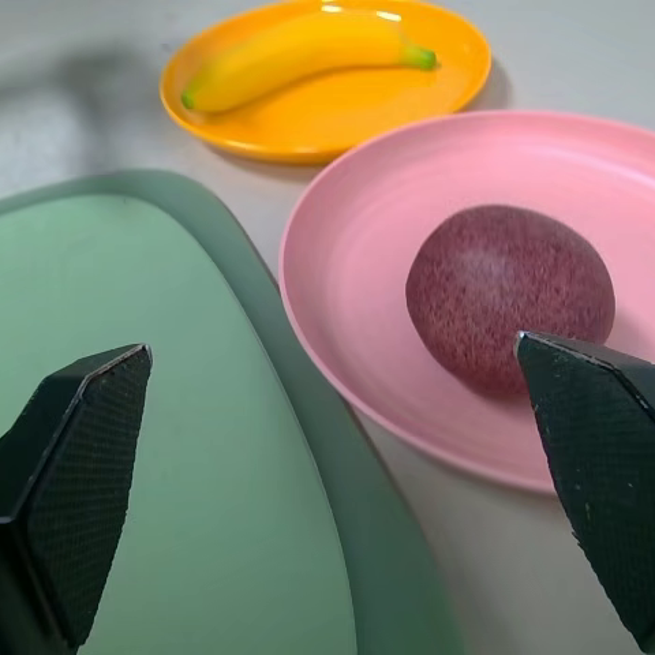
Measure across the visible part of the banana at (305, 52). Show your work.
True span ≈ 13.7 cm
Endpoints: (193, 75), (401, 33)
Apparent span = √((401 − 193)² + (75 − 33)²) = 212 px
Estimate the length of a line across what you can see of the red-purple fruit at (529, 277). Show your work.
True span ≈ 5.7 cm
Endpoints: (425, 341), (586, 243)
Apparent span = √((586 − 425)² + (341 − 243)²) = 188 px
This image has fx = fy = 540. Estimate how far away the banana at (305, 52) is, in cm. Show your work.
Distance = focal length × true span / apparent span = 540 × 13.7 / 212 = 34.9 cm
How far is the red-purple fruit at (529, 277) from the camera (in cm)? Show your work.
Distance = focal length × true span / apparent span = 540 × 5.7 / 188 = 16.4 cm
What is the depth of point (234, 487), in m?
0.179
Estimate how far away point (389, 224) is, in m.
0.251
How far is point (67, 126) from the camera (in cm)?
35.8
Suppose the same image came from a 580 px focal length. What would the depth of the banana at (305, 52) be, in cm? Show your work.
Distance = focal length × true span / apparent span = 580 × 13.7 / 212 = 37.5 cm
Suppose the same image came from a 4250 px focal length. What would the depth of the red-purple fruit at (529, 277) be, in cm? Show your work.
Distance = focal length × true span / apparent span = 4250 × 5.7 / 188 = 128.9 cm
